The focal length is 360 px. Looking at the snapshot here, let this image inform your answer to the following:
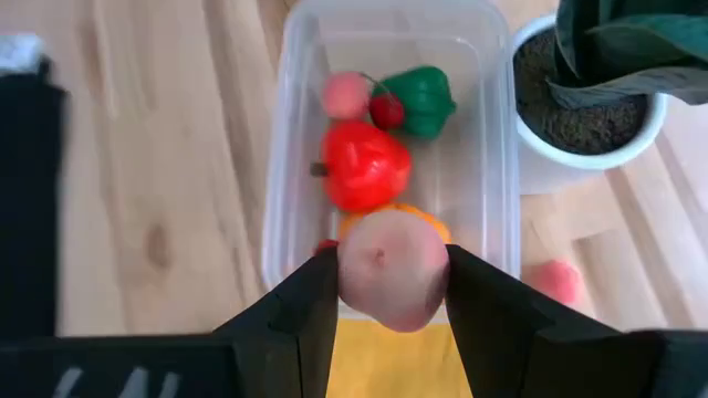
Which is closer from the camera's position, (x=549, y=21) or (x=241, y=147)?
(x=549, y=21)

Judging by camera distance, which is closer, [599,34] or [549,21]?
[599,34]

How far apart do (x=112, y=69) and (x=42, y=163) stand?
8.8cm

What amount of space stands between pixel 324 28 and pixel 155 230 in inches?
7.26

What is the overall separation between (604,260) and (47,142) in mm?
417

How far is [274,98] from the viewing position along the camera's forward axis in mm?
278

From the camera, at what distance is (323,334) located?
8.0 cm

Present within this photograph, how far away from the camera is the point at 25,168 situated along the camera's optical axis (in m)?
0.262

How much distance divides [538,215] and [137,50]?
1.105 ft

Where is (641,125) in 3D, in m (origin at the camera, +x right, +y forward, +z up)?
(0.155, 0.197, 0.041)

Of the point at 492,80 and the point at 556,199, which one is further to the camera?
the point at 556,199

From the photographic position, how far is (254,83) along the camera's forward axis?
0.281m

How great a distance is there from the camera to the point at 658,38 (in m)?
0.111

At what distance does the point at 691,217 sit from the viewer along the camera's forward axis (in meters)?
0.257

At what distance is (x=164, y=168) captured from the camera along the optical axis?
0.879 feet

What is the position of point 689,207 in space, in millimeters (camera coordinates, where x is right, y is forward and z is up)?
(238, 258, -5)

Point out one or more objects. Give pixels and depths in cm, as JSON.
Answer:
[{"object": "red pepper", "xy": [364, 165], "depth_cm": 21.2}, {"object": "round pink toy fruit", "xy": [393, 269], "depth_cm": 9.4}, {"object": "green pepper", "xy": [426, 97], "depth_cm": 23.1}, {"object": "white plant pot", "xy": [586, 149], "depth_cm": 19.5}]

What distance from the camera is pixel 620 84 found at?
143mm
